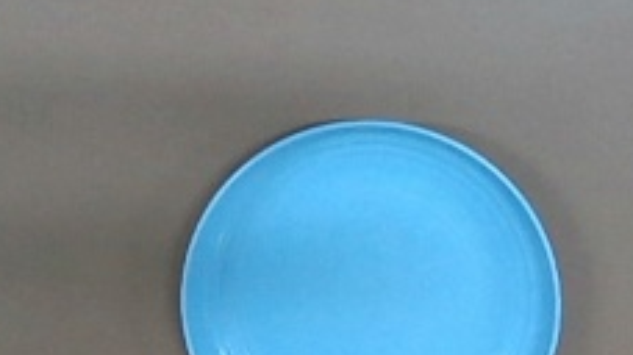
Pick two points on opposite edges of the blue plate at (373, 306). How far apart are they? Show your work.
Physical size: about 20.0 cm
Edges: (179, 305), (562, 305)
Size in pixels = 562 - 179 = 383 px
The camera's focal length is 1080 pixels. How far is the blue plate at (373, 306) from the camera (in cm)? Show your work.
Distance from the camera = focal length * physical size / size in pixels = 1080 * 20.0 / 383 = 56.4 cm
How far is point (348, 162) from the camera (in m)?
0.564
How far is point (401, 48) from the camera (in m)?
0.565
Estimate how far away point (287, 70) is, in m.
0.569
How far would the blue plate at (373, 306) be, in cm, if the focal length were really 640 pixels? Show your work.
Distance from the camera = focal length * physical size / size in pixels = 640 * 20.0 / 383 = 33.4 cm
